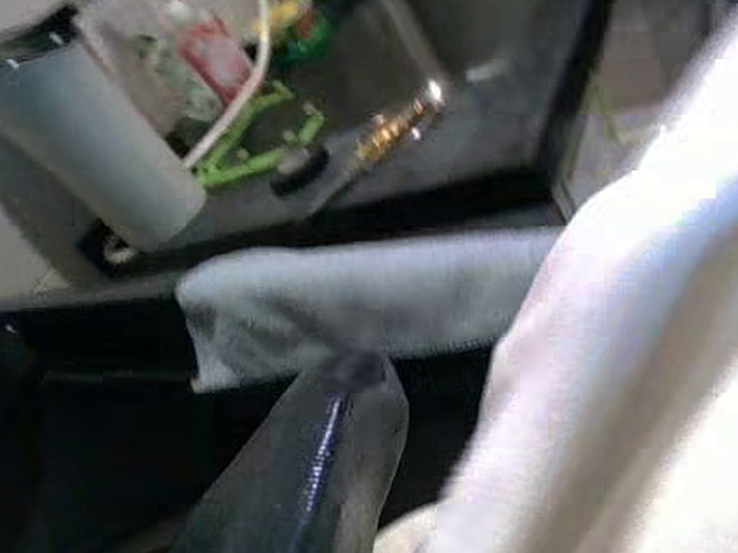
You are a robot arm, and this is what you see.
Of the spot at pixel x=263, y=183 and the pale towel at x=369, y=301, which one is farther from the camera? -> spot at pixel x=263, y=183
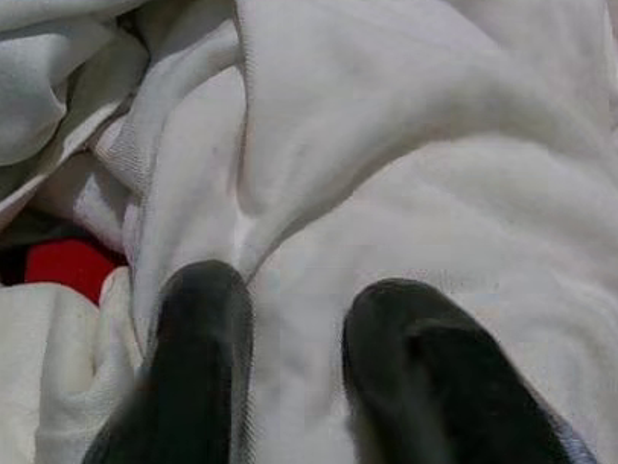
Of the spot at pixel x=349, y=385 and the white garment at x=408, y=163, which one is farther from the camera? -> white garment at x=408, y=163
